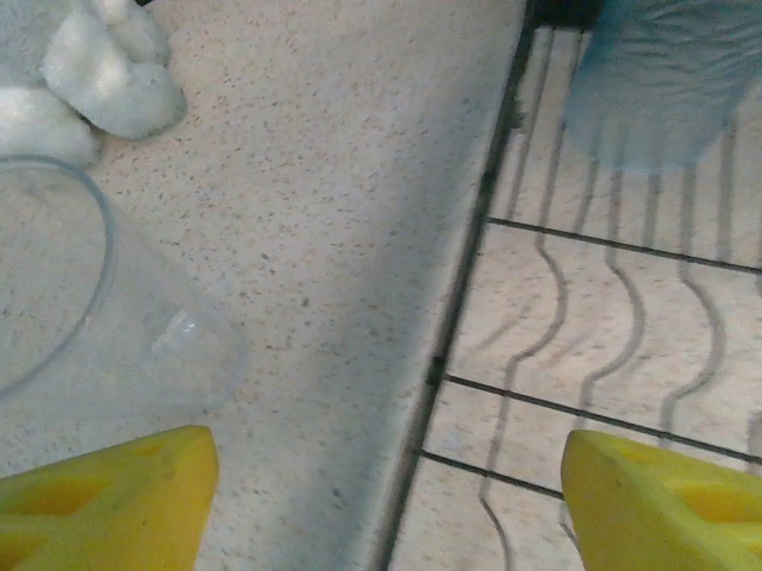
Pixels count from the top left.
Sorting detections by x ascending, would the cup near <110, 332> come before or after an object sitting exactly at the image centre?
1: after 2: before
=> 2
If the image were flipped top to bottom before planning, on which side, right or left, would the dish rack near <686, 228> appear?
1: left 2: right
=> 2
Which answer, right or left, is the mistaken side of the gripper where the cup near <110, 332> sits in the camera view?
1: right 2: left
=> 1
